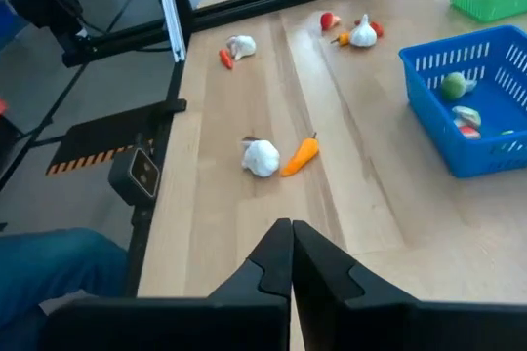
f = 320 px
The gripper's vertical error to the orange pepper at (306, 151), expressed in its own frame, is 34mm down.
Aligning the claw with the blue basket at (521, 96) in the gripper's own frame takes 240mm right and 23mm up.
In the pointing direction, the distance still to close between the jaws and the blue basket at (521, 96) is 221mm.
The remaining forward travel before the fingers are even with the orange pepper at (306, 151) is 222mm.
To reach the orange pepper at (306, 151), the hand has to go right.
